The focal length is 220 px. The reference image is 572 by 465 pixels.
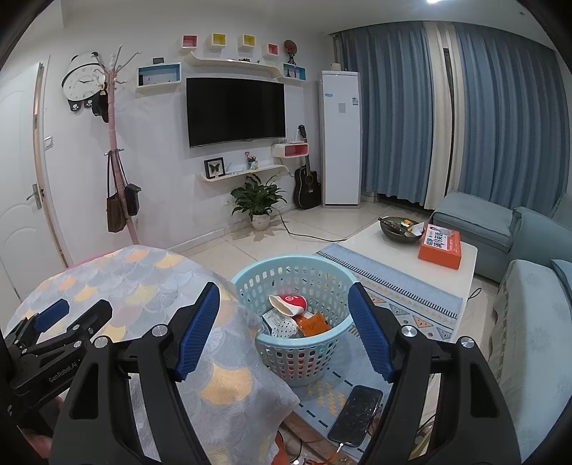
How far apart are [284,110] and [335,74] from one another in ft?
2.581

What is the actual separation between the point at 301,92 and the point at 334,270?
2.521m

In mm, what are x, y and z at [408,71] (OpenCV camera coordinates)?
(1438, -1906, 1774)

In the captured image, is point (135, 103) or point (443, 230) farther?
point (135, 103)

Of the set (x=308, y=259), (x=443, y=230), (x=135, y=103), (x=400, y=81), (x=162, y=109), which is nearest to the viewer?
(x=308, y=259)

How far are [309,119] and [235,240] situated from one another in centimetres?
172.5

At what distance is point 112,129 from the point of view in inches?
39.90

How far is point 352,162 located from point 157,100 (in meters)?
2.174

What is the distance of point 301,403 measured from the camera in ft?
1.317

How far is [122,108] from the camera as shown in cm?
113.9

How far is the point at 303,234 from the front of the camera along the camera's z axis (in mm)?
2109

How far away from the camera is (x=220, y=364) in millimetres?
196

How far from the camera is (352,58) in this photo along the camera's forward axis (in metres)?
2.189

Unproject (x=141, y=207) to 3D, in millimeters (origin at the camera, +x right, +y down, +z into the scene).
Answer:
(-1185, -200, 1512)

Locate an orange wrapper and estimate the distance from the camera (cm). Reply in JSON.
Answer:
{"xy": [315, 324], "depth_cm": 45.4}

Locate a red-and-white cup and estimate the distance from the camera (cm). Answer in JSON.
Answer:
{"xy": [290, 304], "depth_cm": 50.4}

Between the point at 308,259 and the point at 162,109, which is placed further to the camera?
the point at 162,109

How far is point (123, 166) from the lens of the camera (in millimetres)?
1310

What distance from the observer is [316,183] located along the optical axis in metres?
2.723
